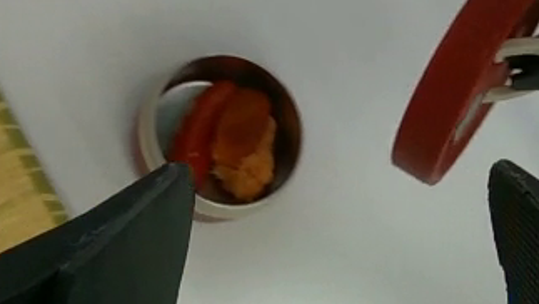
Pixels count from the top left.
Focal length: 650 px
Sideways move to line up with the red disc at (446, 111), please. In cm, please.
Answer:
Right 4.3cm
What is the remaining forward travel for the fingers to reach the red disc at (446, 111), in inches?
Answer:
About 3.0in
